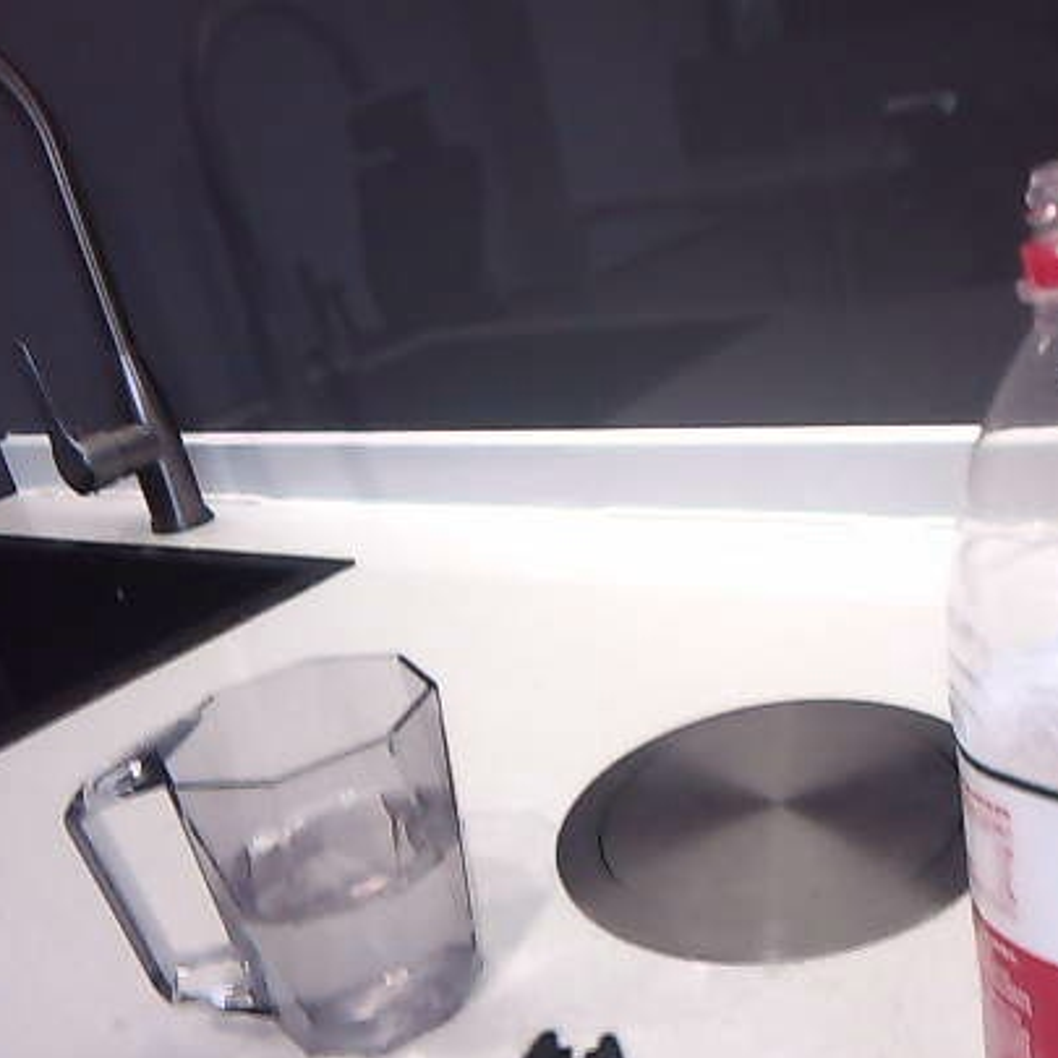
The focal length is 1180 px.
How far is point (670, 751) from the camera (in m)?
0.500
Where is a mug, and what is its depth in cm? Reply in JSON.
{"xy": [304, 777], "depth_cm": 30.9}
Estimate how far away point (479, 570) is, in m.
0.759
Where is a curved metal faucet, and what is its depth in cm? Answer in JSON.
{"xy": [147, 450], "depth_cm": 101.1}
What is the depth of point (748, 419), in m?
0.780
